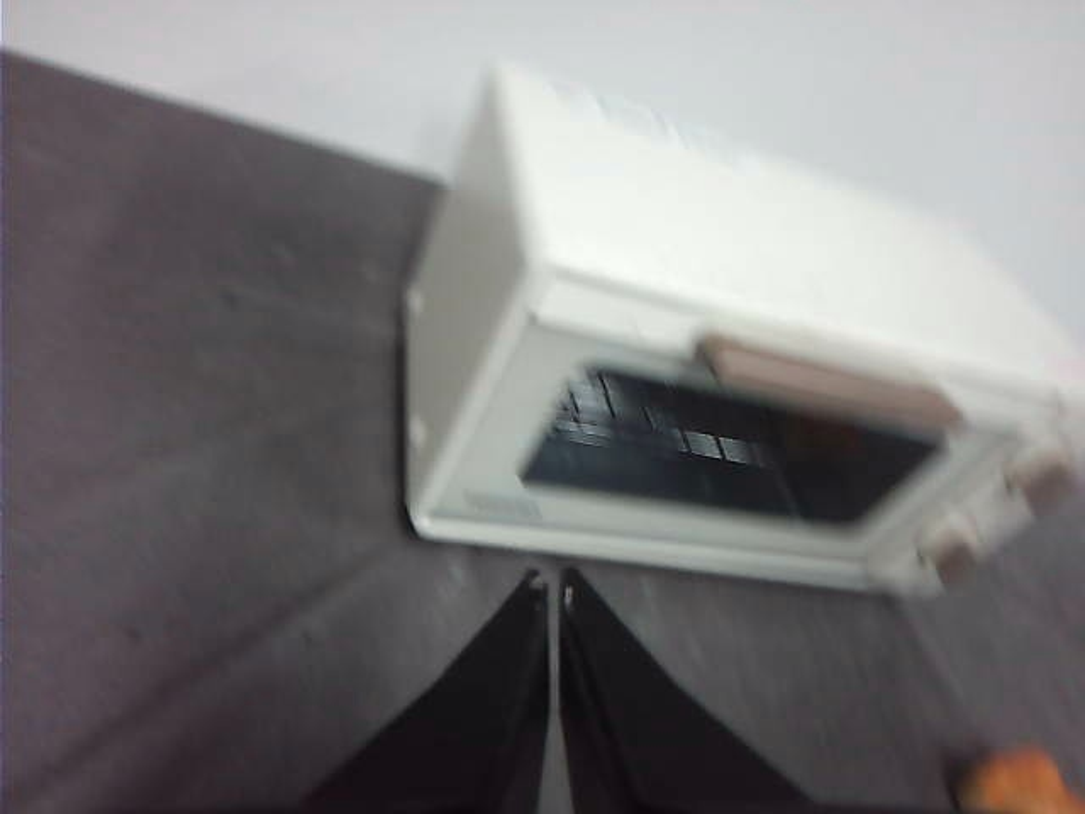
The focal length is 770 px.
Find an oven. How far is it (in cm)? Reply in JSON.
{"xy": [678, 340], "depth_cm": 31.4}
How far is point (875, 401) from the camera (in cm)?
33.1
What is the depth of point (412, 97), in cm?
68.2
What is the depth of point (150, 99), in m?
0.641
